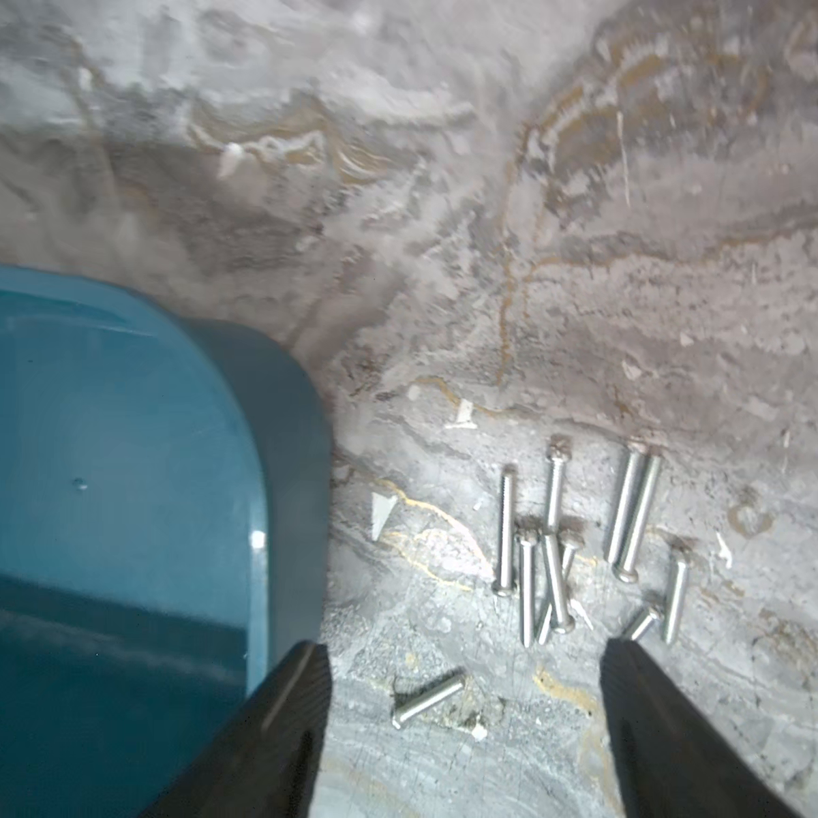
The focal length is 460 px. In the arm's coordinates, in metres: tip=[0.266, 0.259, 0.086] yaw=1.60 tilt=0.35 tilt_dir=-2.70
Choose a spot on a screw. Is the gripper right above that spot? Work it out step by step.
Screw: pixel (626, 569)
Going straight down, the gripper lands at: (507, 525)
Offset right in the picture: about 0.043 m
Offset up in the picture: about -0.013 m
Picture right, in the arm's axes = (cos(yaw), sin(yaw)) = (cos(1.60), sin(1.60)) = (-0.029, 1.000)
Picture up, in the arm's axes = (-sin(yaw), cos(yaw)) = (-1.000, -0.029)
Move = offset right * picture right + offset up * picture up = 0.043 * (-0.029, 1.000) + (-0.013) * (-1.000, -0.029) = (0.012, 0.043) m
New position = tip + move = (0.266, 0.259) + (0.012, 0.043) = (0.278, 0.302) m
Distance to move = sqrt(0.012^2 + 0.043^2) = 0.045 m
Lined up (within 0.02 m)? 0.045 >= 0.02, so no
